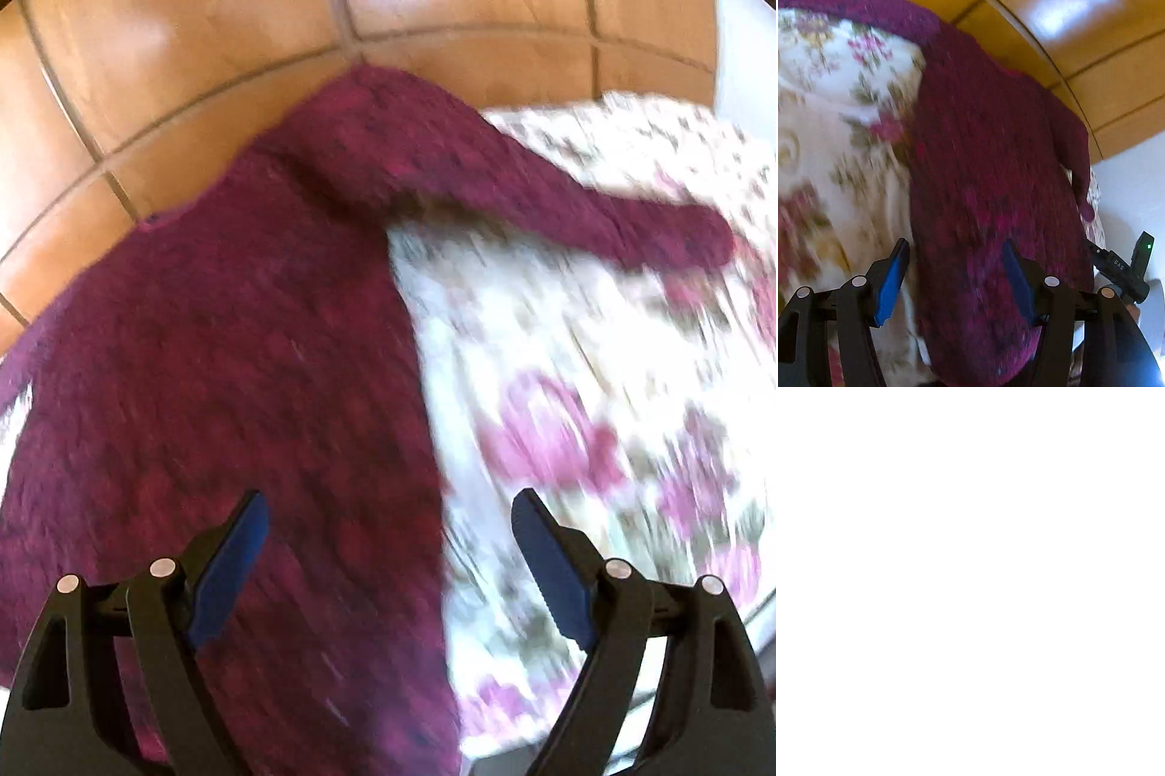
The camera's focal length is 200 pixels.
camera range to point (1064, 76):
0.535 metres
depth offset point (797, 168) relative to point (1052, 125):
-0.355 metres
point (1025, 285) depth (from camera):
0.079 metres
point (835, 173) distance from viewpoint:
0.090 metres
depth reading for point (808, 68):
0.089 metres
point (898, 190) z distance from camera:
0.121 metres
